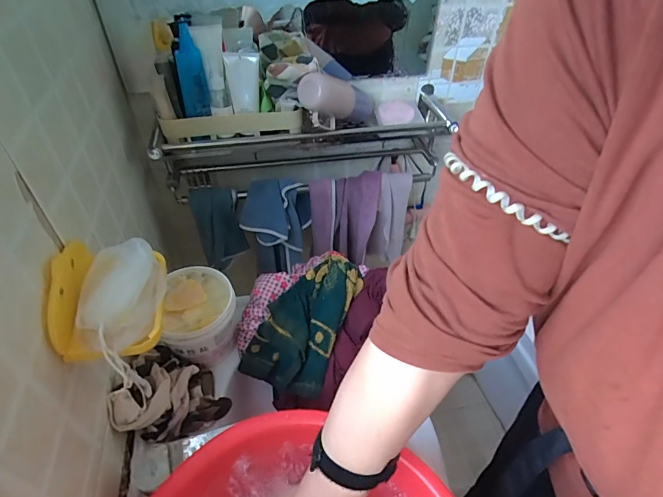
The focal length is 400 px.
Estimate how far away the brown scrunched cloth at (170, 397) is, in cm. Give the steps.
Edge pixels: (109, 403), (232, 403)
Actual span ~ 16.9 cm
Apparent span = 232 - 109 = 123 px
Distance from the camera = focal length * actual span / apparent span = 400 * 16.9 / 123 = 55.0 cm
